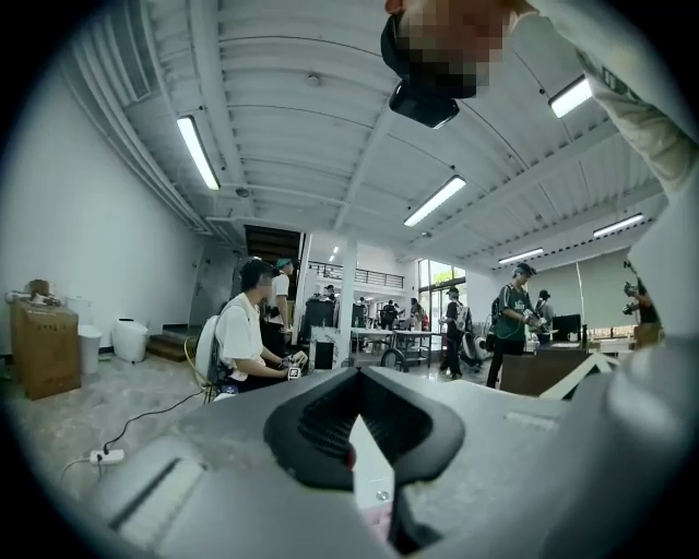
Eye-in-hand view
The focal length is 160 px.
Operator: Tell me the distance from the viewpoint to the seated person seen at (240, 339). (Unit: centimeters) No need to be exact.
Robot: 73 centimeters
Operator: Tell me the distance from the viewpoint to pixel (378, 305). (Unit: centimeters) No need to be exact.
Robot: 473 centimeters
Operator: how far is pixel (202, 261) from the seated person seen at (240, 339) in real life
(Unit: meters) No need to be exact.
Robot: 3.91 meters
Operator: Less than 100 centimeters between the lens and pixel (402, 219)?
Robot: no
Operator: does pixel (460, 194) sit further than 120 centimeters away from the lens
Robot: yes
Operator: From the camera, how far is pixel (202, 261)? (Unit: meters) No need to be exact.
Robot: 3.09 meters
